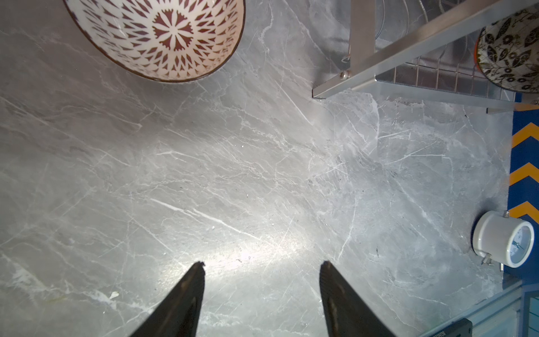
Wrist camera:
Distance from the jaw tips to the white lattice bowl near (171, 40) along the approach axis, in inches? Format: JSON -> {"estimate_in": 5.5}
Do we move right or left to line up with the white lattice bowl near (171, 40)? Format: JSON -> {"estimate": "left"}
